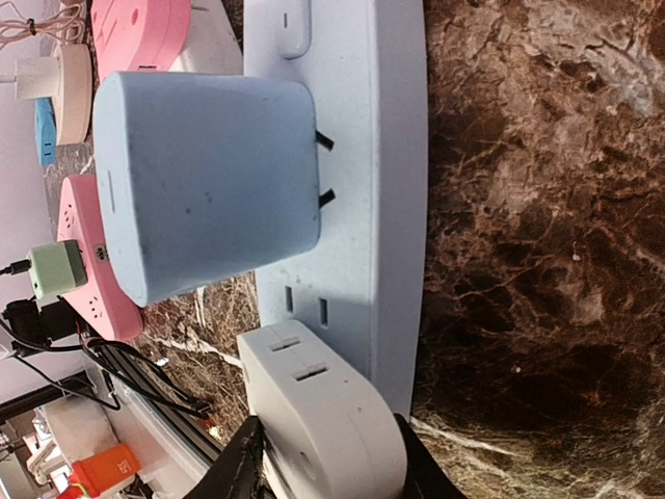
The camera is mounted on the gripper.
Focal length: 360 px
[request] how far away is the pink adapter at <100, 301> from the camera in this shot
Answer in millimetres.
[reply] 247 millimeters
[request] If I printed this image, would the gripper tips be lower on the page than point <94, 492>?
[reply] no
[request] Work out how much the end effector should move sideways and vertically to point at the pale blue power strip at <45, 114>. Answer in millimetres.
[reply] left: 270 millimeters / up: 96 millimeters
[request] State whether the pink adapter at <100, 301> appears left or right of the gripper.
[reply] left
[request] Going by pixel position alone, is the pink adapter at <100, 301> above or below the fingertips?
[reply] above
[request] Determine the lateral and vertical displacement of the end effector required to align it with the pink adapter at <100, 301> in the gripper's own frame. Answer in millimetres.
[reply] left: 181 millimeters / down: 57 millimeters
